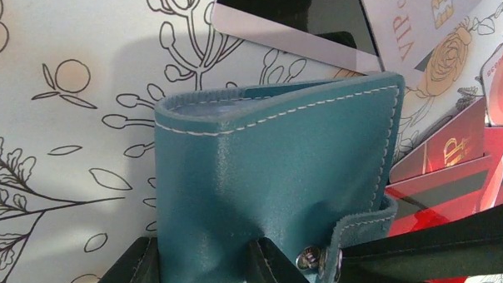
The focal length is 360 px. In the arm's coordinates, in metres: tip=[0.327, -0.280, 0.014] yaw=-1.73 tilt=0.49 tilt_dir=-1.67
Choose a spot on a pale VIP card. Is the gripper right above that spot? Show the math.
Pale VIP card: at (288, 6)
Where the gripper would land: (205, 256)
Gap right in the image ≈ 0.028 m
Gap up in the image ≈ 0.061 m
Image right, in the arm's axes = (cos(yaw), sin(yaw)) = (cos(-1.73), sin(-1.73)) = (-0.159, -0.987)
Image up, in the arm's axes = (-sin(yaw), cos(yaw)) = (0.987, -0.159)
Move = gap right × image right + gap up × image up = 0.028 × (-0.159, -0.987) + 0.061 × (0.987, -0.159) = (0.056, -0.037) m
New position = tip + move = (0.327, -0.280) + (0.056, -0.037) = (0.383, -0.317) m
Length of the move = √(0.056² + (-0.037)²) = 0.067 m
Lined up (within 0.02 m)? 0.067 ≥ 0.02, so no
